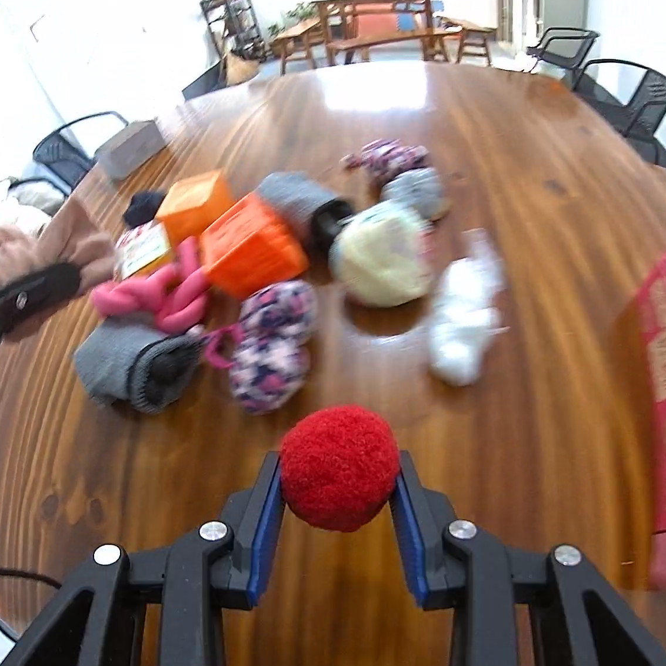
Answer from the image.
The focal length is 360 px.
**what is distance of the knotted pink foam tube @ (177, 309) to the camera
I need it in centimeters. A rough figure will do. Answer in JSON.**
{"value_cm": 26}

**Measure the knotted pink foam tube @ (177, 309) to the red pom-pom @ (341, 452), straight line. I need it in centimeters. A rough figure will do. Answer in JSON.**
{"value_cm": 21}

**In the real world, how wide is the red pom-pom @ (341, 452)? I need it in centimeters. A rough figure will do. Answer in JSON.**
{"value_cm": 3}

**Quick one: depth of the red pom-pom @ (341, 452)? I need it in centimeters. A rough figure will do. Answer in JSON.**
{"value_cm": 10}

